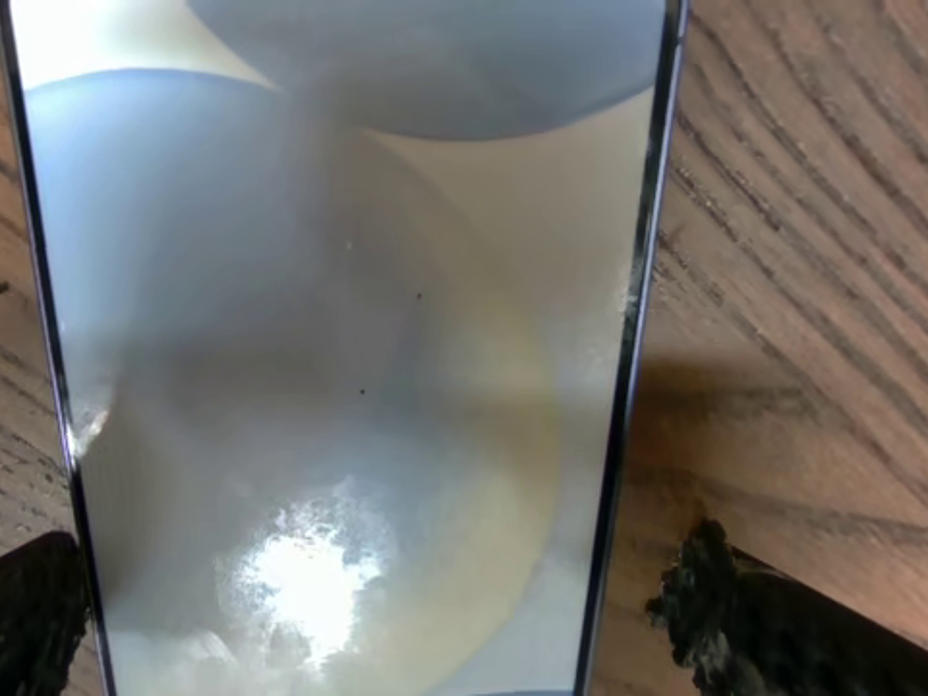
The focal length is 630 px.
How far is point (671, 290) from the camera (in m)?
0.08
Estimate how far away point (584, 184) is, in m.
0.07
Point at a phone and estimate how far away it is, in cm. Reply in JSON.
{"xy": [341, 176], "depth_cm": 7.3}
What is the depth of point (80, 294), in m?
0.08
